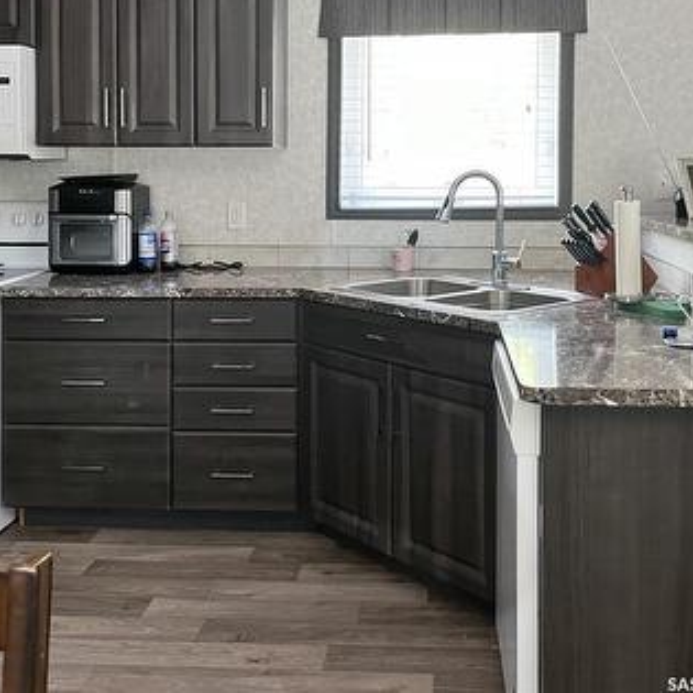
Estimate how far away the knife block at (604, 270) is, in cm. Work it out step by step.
Endpoints: (573, 273), (656, 273)
Real size ≈ 24.2 cm
Size in the image = 656 − 573 = 83 px
Focal length ≈ 1520 px
Depth = focal length × real size / size in the image = 1520 × 24.2 / 83 = 443.2 cm
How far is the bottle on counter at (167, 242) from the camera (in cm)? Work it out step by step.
Endpoints: (167, 211), (169, 267)
Real size ≈ 20.2 cm
Size in the image = √((169 − 167)² + (267 − 211)²) = 56 px
Depth = focal length × real size / size in the image = 1520 × 20.2 / 56 = 548.3 cm
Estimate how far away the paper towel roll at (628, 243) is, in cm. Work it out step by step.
Endpoints: (625, 198), (629, 300)
Real size ≈ 26.8 cm
Size in the image = √((629 − 625)² + (300 − 198)²) = 102 px
Depth = focal length × real size / size in the image = 1520 × 26.8 / 102 = 399.4 cm
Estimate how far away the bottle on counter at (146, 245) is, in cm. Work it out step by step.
Endpoints: (148, 214), (148, 270)
Real size ≈ 20.0 cm
Size in the image = 270 − 214 = 56 px
Depth = focal length × real size / size in the image = 1520 × 20.0 / 56 = 542.9 cm
